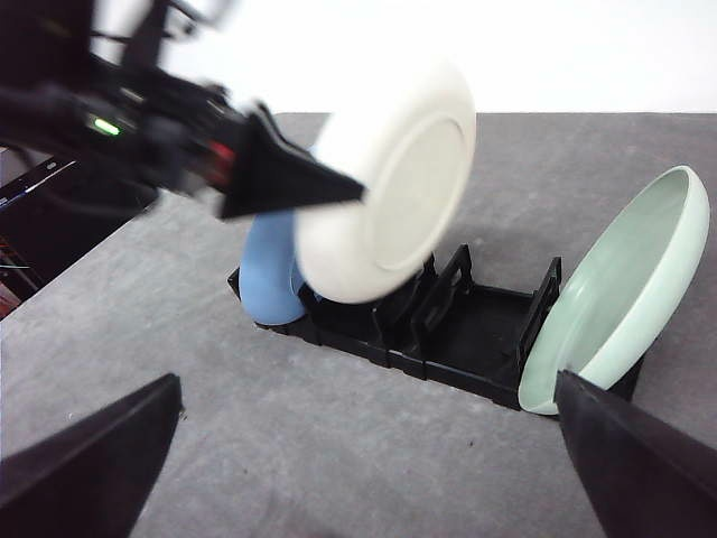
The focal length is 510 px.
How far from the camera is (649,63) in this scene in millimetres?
641

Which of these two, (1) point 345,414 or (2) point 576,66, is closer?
(1) point 345,414

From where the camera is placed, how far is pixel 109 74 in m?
0.257

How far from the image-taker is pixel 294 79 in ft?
3.296

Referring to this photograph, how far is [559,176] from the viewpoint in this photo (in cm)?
63.7

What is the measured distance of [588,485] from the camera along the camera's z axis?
101 mm

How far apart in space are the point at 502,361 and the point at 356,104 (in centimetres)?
26.9

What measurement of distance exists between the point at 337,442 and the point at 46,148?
0.321m

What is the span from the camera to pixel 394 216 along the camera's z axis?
0.355 m

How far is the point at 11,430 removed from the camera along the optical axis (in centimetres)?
59.8

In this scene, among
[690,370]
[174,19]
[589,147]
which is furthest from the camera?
[589,147]

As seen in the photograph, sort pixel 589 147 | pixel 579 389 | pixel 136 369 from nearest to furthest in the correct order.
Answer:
pixel 579 389 < pixel 136 369 < pixel 589 147

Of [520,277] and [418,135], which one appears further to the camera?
[520,277]

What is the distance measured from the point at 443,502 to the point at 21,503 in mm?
363

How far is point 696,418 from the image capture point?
374 mm

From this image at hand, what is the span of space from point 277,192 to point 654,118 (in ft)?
1.944

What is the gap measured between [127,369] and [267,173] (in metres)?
0.454

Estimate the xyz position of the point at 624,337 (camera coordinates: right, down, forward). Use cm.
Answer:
(14.0, 3.8, 27.8)

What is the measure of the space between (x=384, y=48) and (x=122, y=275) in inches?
21.94

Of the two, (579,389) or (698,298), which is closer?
(579,389)

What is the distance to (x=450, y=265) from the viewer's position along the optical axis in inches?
18.57

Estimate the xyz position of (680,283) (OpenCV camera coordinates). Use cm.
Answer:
(17.1, 0.8, 27.9)

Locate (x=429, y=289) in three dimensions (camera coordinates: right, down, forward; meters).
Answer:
(0.065, 0.023, 0.533)
